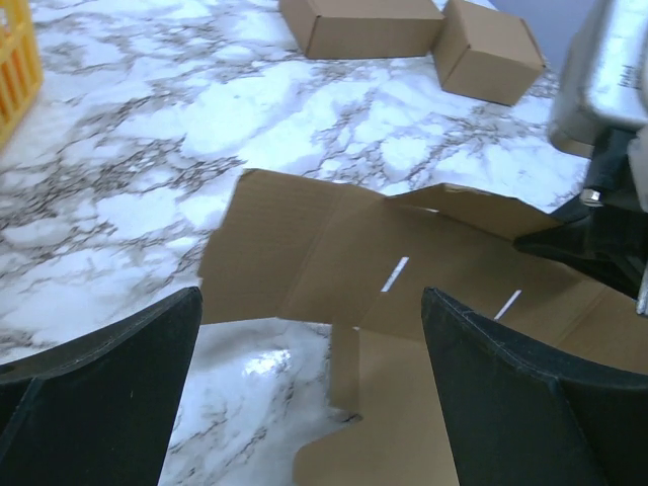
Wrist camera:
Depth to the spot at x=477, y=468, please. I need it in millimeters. 97
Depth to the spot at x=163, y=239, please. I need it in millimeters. 300
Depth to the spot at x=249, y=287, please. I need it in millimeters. 223
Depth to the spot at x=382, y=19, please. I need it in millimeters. 446
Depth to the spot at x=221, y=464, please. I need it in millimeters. 242
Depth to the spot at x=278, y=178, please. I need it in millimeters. 188
